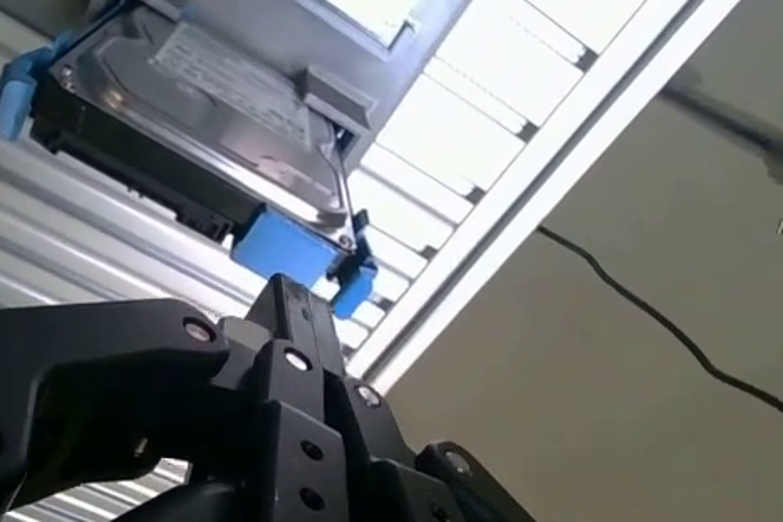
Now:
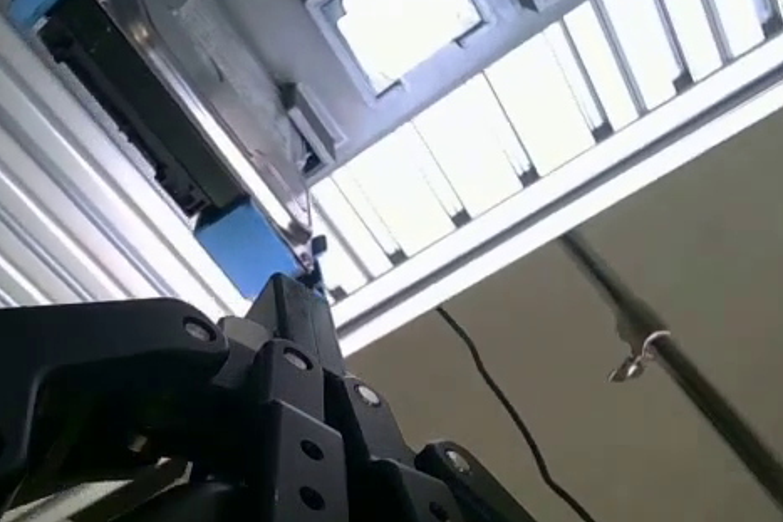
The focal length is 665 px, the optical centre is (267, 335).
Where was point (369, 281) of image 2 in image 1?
[454, 229]
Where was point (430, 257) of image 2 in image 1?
[508, 185]
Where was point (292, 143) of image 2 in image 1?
[313, 131]
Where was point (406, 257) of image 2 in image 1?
[484, 192]
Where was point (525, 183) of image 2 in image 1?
[585, 68]
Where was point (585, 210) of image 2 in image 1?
[665, 69]
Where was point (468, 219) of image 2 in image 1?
[535, 129]
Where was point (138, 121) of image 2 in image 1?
[143, 177]
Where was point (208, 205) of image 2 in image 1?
[233, 226]
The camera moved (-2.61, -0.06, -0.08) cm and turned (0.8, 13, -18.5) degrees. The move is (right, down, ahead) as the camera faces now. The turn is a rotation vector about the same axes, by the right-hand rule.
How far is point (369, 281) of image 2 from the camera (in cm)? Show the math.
Same point in image 1: (454, 229)
Lens distortion: small
Without the rotation = (454, 229) rotated by (-0.8, -13, 18.5) degrees = (322, 281)
Disparity in x = 322 - 369 = -47 px
Pixels from centre = 322 - 267 = 55 px
Depth = (focal length * move right - pixels from centre * move ahead) / disparity = (665 * (-2.61) - 55 * (-0.08)) / (-47) = (-1735.65 - (-4.4)) / (-47) = -1731.25 / (-47) = 36.8 cm
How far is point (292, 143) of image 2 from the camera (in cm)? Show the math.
Same point in image 1: (313, 131)
Lens distortion: small
Without the rotation = (313, 131) rotated by (-0.8, -13, 18.5) degrees = (225, 142)
Disparity in x = 225 - 292 = -67 px
Pixels from centre = 225 - 267 = -42 px
Depth = (focal length * move right - pixels from centre * move ahead) / disparity = (665 * (-2.61) - (-42) * (-0.08)) / (-67) = (-1735.65 - 3.36) / (-67) = -1739.01 / (-67) = 26.0 cm
